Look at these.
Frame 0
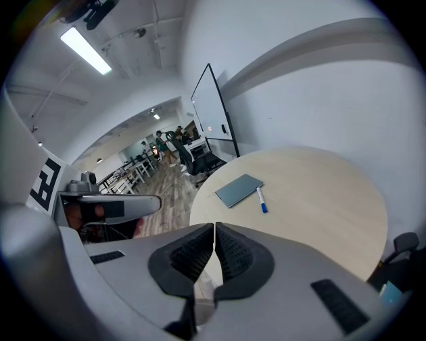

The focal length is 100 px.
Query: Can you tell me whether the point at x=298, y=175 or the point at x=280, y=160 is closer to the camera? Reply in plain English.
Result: Of the point at x=298, y=175 and the point at x=280, y=160, nearest the camera position is the point at x=298, y=175.
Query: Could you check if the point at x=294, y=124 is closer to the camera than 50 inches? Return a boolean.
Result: True
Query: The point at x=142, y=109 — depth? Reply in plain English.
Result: From the lens, the point at x=142, y=109 is about 90.4 inches away.
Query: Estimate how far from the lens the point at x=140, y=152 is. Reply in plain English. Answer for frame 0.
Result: Looking through the camera, the point at x=140, y=152 is about 185.8 inches away.
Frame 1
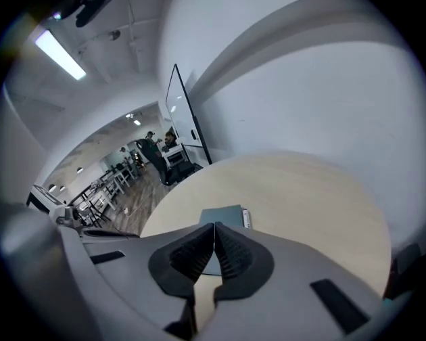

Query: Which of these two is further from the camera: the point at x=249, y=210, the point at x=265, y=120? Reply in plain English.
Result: Of the point at x=249, y=210 and the point at x=265, y=120, the camera is farther from the point at x=265, y=120.
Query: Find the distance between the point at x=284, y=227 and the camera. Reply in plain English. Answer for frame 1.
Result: Relative to the camera, the point at x=284, y=227 sits at a depth of 9.0 inches.
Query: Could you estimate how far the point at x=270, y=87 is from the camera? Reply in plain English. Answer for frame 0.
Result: The point at x=270, y=87 sits 27.9 inches from the camera.
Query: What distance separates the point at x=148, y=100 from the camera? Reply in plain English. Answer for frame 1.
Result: The photo places the point at x=148, y=100 at a depth of 89.6 inches.
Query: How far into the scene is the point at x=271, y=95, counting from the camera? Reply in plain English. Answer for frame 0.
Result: The point at x=271, y=95 has a depth from the camera of 29.4 inches.
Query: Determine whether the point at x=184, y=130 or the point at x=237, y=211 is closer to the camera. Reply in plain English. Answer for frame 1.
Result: Of the two, the point at x=184, y=130 and the point at x=237, y=211, the one nearest the camera is the point at x=237, y=211.
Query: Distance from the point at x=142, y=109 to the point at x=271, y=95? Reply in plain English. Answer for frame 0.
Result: Between the point at x=271, y=95 and the point at x=142, y=109, the distance is 122.7 inches.
